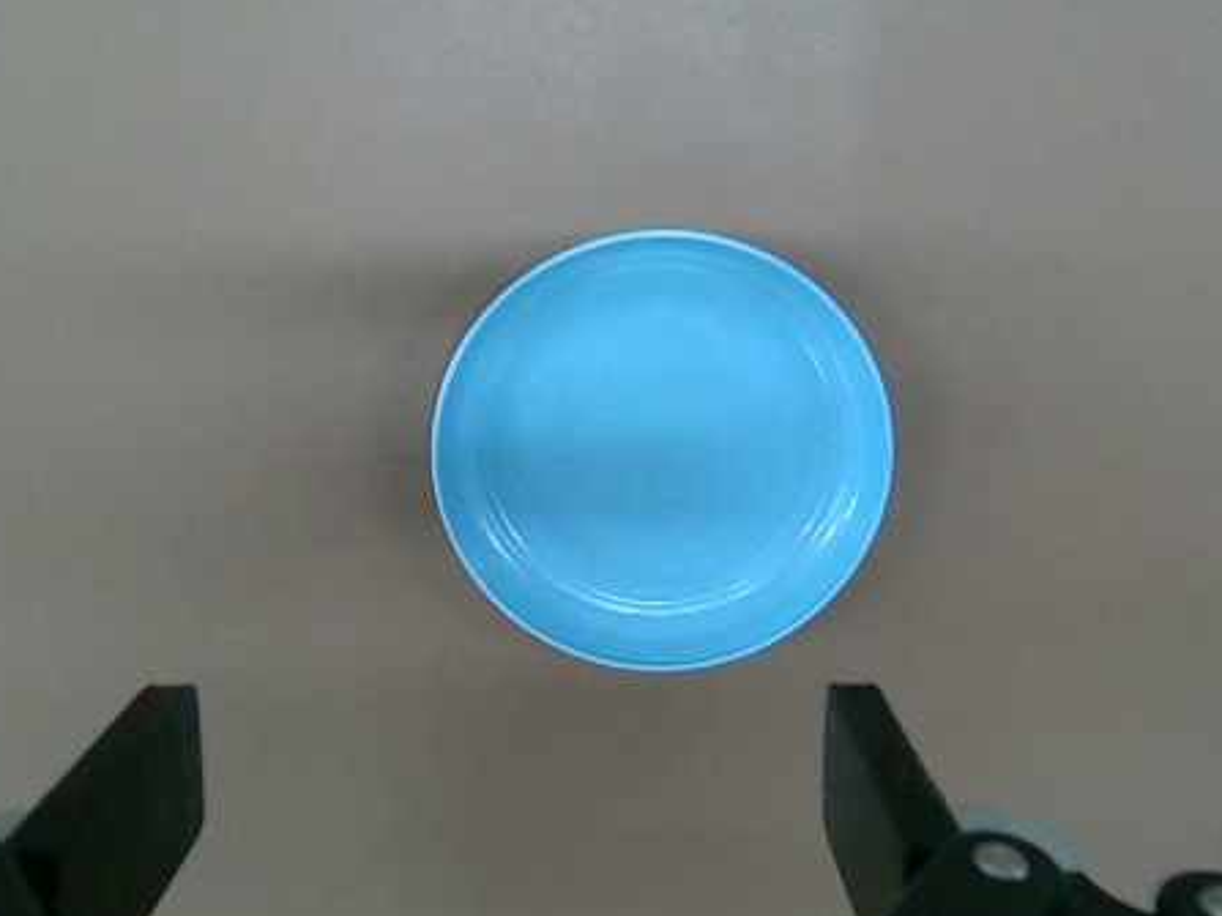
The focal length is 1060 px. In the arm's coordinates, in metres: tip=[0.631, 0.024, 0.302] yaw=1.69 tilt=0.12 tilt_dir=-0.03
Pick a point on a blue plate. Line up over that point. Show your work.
Blue plate: at (662, 449)
Spot straight below the gripper: (571, 309)
Gap right in the picture ≈ 0.040 m
Gap up in the picture ≈ -0.065 m
Picture right, in the arm's axes = (cos(yaw), sin(yaw)) = (cos(1.69), sin(1.69)) = (-0.119, 0.993)
Picture up, in the arm's axes = (-sin(yaw), cos(yaw)) = (-0.993, -0.119)
Move = gap right * picture right + gap up * picture up = 0.040 * (-0.119, 0.993) + (-0.065) * (-0.993, -0.119) = (0.060, 0.047) m
Target = tip + move = (0.631, 0.024) + (0.060, 0.047) = (0.691, 0.071) m
Length of the move = sqrt(0.060^2 + 0.047^2) = 0.076 m
Lined up before moving (within 0.02 m)? 0.076 >= 0.02, so no
